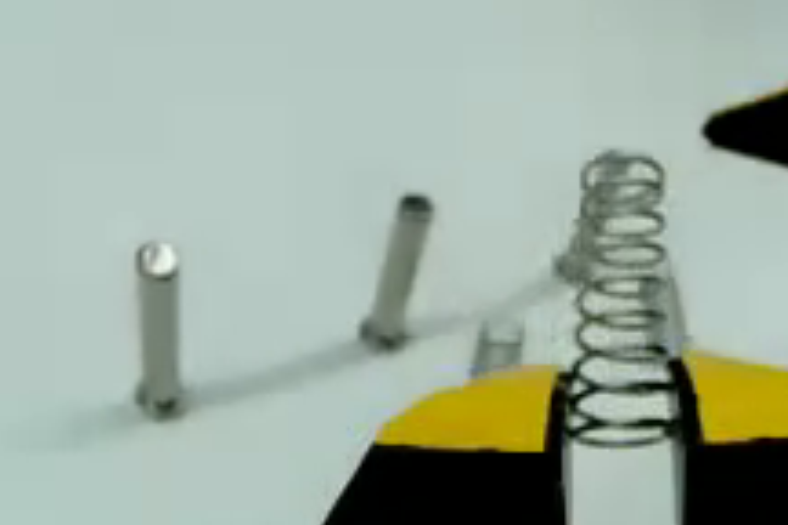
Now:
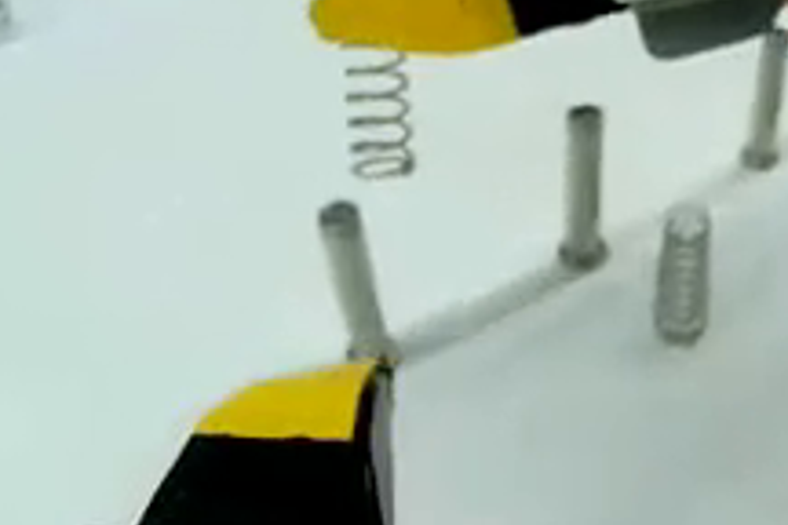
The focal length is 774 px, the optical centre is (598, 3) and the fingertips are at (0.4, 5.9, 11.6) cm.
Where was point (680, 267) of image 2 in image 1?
[491, 368]
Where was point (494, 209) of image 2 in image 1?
[306, 278]
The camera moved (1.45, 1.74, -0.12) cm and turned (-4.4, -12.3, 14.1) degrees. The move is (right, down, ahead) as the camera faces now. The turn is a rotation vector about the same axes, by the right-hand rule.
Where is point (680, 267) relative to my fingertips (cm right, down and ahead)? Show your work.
In image 1: (491, 368)
Lens distortion: too large to triangulate
Depth by eye ≈ 23.8 cm
Right of the camera ≈ 2.6 cm
Down from the camera ≈ 8.5 cm
From the fingertips = (right, down, depth) - fingertips = (2.6, 8.5, 23.8) - (0.4, 5.9, 11.6) = (2.2, 2.6, 12.2) cm
Would closing now pinch that exact spot? no
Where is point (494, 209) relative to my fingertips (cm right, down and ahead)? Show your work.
In image 1: (306, 278)
Lens distortion: too large to triangulate
Depth by eye ≈ 27.8 cm
Right of the camera ≈ -3.9 cm
Down from the camera ≈ 7.6 cm
From the fingertips = (right, down, depth) - fingertips = (-3.9, 7.6, 27.8) - (0.4, 5.9, 11.6) = (-4.3, 1.7, 16.2) cm
Would closing now pinch that exact spot? no
